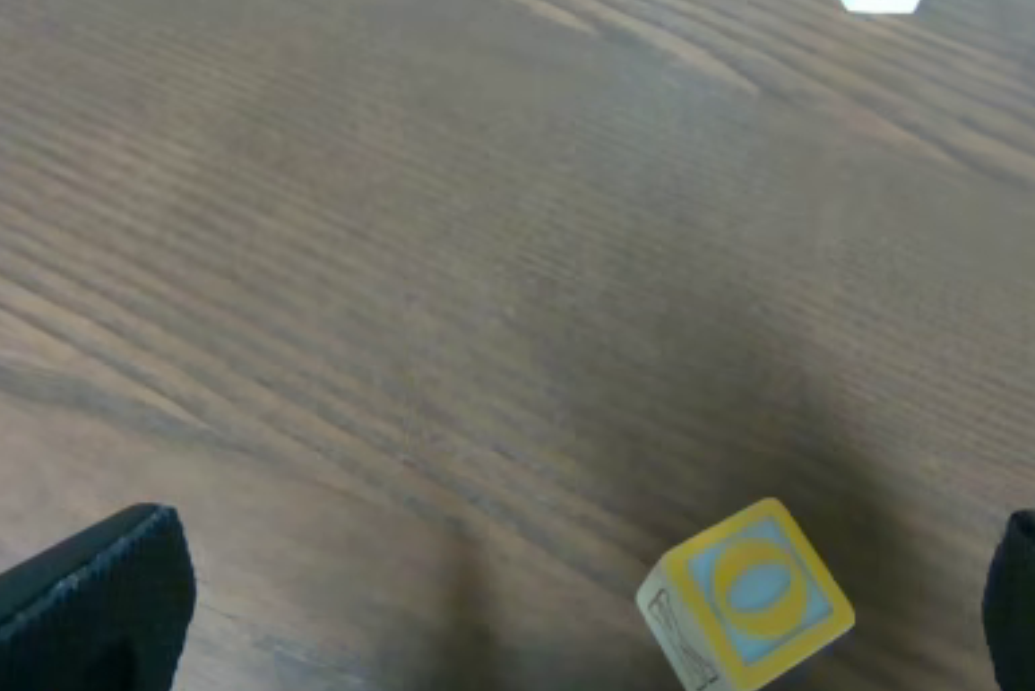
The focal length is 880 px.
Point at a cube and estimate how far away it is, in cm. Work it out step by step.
Position in the image: (740, 598)
Edge pixels: (664, 649), (819, 556)
Span in the image = √((819 − 664)² + (649 − 556)²) = 181 px
True span ≈ 3.8 cm
Distance = focal length × true span / span in the image = 880 × 3.8 / 181 = 18.5 cm
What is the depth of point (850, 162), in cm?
29.0
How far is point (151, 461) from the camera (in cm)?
20.1
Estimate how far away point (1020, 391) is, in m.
0.247
